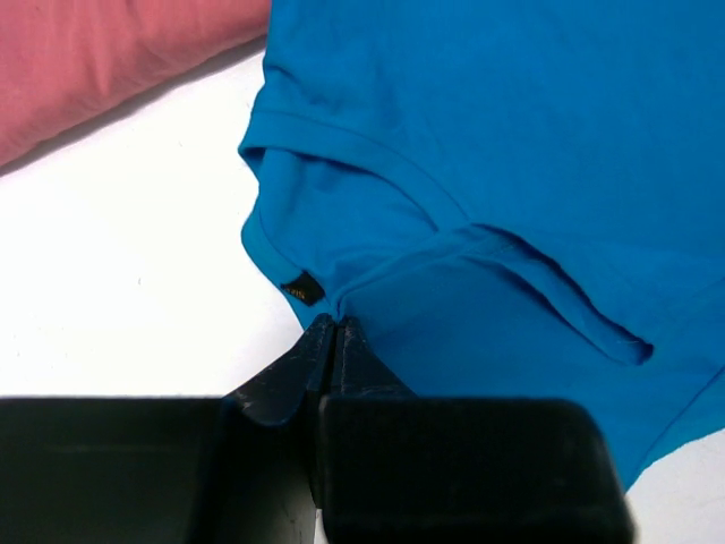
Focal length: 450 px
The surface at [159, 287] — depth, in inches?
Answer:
10.2
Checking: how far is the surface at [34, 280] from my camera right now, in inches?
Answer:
10.6
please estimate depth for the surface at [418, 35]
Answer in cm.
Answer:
21.3
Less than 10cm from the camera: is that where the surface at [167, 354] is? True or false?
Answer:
false
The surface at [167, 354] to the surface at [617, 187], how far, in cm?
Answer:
25.7
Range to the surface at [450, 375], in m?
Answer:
0.211
